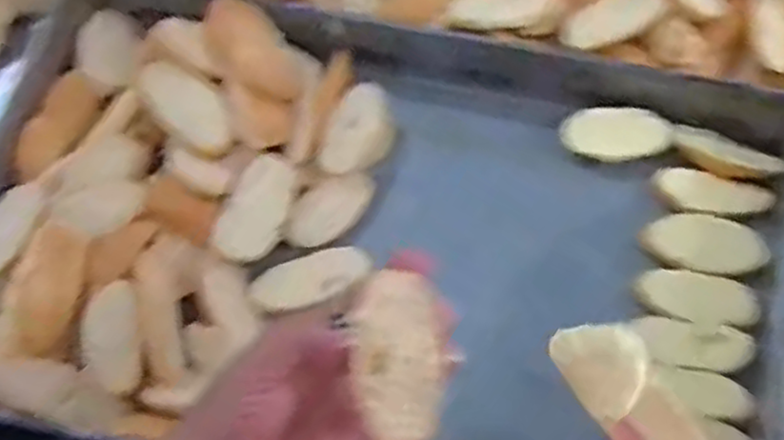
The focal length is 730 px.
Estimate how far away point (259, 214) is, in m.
0.547
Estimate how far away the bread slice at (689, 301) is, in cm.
53.7
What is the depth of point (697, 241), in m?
0.547
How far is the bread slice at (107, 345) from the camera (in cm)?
51.0
